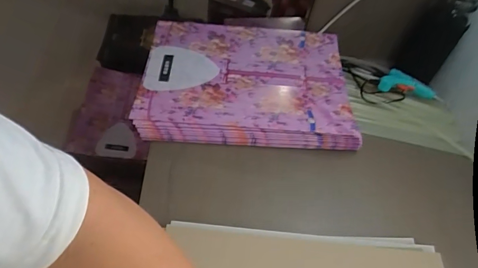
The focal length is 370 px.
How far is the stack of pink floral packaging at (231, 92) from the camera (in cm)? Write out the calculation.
Opposite edges: (128, 117), (358, 128)
Physical size ~ 45.5 cm
Size in the image = sqrt((358 - 128)**2 + (128 - 117)**2) = 230 px
Depth = focal length * physical size / size in the image = 370 * 45.5 / 230 = 73.2 cm
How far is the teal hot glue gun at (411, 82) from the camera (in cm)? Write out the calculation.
Opposite edges: (378, 84), (435, 93)
Physical size ~ 12.2 cm
Size in the image = sqrt((435 - 378)**2 + (93 - 84)**2) = 58 px
Depth = focal length * physical size / size in the image = 370 * 12.2 / 58 = 77.8 cm
